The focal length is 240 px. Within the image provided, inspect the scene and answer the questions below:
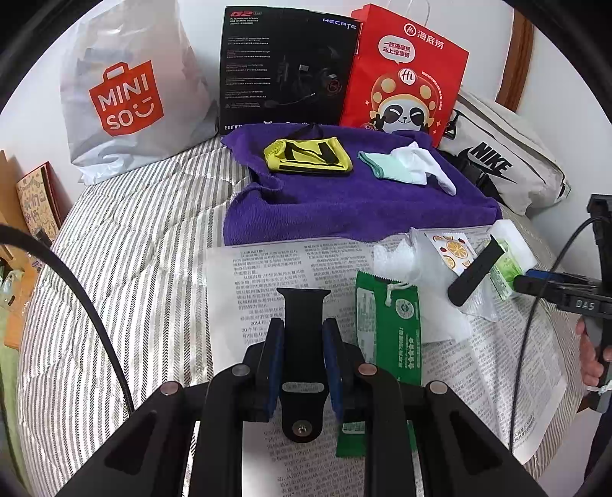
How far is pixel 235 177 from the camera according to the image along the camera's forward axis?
25.7 centimetres

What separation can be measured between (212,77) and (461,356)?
0.459 meters

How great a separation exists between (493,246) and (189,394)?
0.306m

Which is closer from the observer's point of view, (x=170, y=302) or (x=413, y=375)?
(x=413, y=375)

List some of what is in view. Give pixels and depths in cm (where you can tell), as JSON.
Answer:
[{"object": "white Miniso bag", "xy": [126, 96]}, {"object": "newspaper", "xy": [260, 275], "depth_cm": 16.7}, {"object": "striped bed cover", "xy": [126, 237], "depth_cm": 18.2}, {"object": "purple towel", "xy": [344, 207], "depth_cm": 18.0}, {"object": "yellow pouch", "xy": [308, 155], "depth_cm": 27.5}, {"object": "black box", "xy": [283, 69], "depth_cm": 26.4}]

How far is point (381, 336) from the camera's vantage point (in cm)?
14.0

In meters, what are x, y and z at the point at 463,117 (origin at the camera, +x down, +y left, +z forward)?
(-0.307, -0.333, 0.328)

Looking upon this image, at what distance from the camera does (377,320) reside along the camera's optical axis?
147 millimetres

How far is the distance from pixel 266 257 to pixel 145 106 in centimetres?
24.6

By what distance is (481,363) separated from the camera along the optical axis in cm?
13.9

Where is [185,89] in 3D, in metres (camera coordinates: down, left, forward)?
(-0.230, 0.153, 0.215)

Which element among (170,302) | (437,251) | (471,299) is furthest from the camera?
(437,251)

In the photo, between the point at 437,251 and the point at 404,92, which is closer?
the point at 437,251

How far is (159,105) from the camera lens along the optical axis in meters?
0.200

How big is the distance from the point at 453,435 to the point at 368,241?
0.179 m

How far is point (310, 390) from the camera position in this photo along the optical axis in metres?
0.100

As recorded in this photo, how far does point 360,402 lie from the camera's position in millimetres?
65

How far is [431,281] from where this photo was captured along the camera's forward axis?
0.174 meters
